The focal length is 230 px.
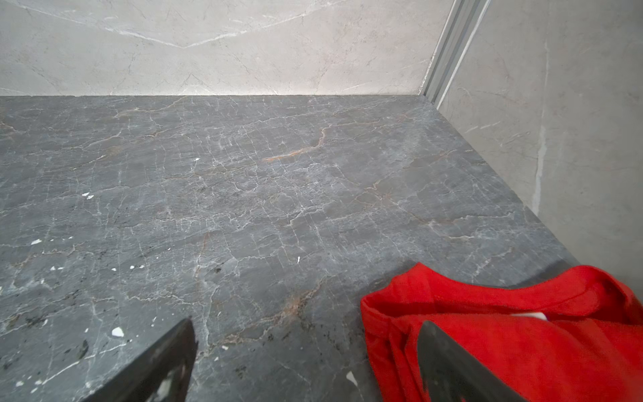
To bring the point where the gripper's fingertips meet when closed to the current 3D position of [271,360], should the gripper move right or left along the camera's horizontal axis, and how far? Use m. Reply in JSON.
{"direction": "left", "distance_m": 0.023}

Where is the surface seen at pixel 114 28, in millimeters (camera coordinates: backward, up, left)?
(-332, 239, 285)

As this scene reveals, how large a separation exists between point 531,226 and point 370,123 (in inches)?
8.86

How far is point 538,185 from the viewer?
0.960 feet

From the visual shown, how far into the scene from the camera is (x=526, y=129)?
302 millimetres

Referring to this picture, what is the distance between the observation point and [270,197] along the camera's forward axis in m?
0.241

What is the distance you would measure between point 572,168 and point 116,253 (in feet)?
1.574

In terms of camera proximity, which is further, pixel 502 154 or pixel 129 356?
pixel 502 154

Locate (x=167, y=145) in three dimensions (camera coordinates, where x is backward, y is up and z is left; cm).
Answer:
(-28.8, 6.7, 17.9)

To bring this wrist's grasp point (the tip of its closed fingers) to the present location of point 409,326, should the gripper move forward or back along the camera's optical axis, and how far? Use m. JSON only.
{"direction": "forward", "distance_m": 0.044}

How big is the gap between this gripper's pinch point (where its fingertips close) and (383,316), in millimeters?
79

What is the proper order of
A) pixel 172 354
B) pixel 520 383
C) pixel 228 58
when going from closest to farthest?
pixel 172 354
pixel 520 383
pixel 228 58

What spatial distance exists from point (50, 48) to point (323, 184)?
1.504 ft

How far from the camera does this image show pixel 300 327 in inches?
6.43

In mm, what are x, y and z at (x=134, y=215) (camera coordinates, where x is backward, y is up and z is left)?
(-218, -12, 168)

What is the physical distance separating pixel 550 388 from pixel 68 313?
0.310 meters

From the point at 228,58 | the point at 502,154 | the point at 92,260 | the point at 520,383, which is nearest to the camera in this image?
the point at 520,383

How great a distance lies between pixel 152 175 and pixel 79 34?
0.271m

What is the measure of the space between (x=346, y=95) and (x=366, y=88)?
0.065m

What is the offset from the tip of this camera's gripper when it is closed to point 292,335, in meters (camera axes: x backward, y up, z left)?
(-0.066, -0.039, 0.010)

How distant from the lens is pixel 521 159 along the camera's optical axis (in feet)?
1.019

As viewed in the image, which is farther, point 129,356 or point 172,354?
point 129,356

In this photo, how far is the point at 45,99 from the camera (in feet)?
1.134

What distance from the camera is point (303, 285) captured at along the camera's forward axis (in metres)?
0.183

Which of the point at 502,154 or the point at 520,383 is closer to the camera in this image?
the point at 520,383

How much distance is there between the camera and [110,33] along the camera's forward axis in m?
0.335

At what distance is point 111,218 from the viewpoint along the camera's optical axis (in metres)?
0.214
